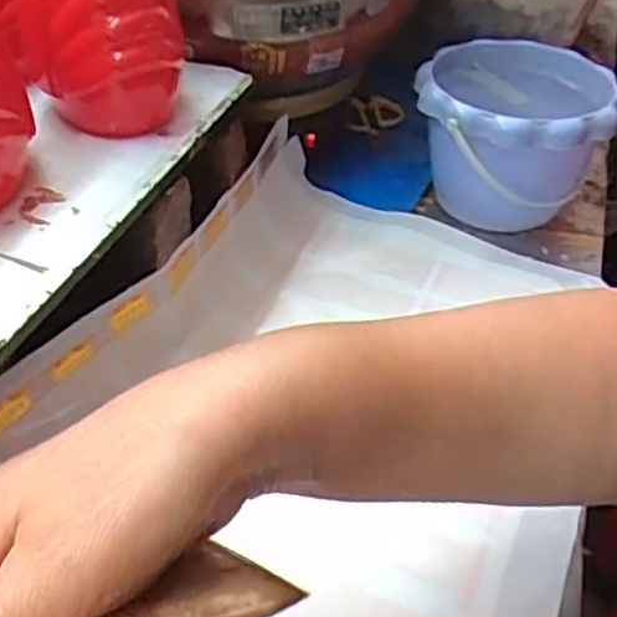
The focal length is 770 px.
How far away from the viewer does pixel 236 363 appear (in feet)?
0.779

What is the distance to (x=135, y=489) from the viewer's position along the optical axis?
20.2cm

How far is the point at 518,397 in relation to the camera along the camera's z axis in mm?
287

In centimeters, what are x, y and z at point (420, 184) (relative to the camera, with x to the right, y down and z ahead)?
(10.2, -11.4, 71.1)

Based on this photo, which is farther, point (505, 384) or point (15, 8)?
point (15, 8)

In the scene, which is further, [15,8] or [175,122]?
[175,122]

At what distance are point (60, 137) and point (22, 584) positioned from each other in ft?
1.120

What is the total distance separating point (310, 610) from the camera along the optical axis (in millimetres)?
386

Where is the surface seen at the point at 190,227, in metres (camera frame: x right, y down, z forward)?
(-0.075, -0.052, 0.491)

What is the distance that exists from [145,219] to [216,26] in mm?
177

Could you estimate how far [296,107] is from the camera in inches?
25.55

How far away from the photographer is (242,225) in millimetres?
565

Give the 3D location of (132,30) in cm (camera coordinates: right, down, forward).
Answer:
(-9.9, -15.6, 43.0)

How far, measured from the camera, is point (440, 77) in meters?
0.689

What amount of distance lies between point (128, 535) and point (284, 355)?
2.88 inches

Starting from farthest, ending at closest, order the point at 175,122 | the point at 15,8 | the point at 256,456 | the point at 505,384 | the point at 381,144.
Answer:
the point at 381,144
the point at 175,122
the point at 15,8
the point at 505,384
the point at 256,456

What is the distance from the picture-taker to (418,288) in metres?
0.606

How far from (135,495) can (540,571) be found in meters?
0.280

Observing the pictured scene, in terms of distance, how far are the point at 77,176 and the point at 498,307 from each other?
0.254 metres

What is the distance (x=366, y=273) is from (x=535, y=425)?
0.319 meters

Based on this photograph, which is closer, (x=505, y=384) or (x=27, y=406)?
(x=505, y=384)

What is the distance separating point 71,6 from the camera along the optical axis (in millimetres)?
427

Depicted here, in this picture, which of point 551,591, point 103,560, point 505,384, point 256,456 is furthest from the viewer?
point 551,591
